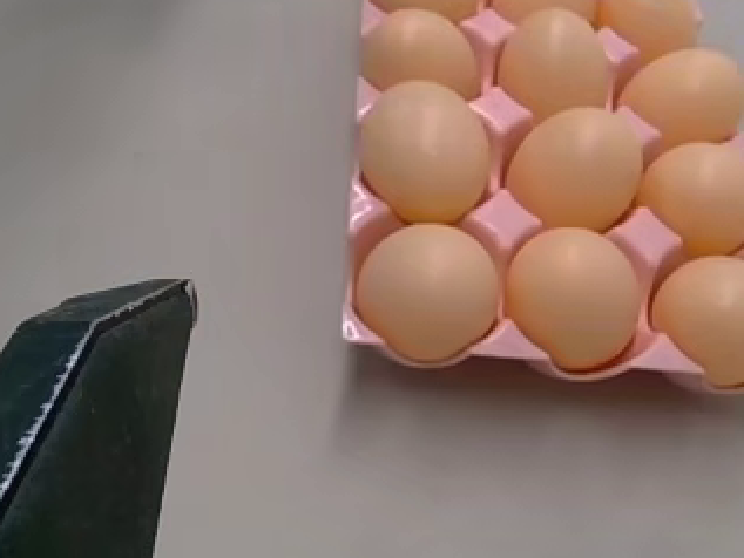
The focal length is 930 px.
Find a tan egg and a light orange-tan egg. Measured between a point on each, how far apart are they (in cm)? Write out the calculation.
Tan egg: at (571, 287), depth ≈ 25.6 cm
Light orange-tan egg: at (425, 148), depth ≈ 27.6 cm
Gap across the image ≈ 5.7 cm
Depth gap = 27.6 − 25.6 = 2.0 cm
Straight-line distance = √(gap across the image² + depth gap²) = √(5.7² + 2.0²) = 6.0 cm
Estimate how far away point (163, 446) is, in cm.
9.2
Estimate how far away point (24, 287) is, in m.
0.27
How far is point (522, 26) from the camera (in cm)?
33.2
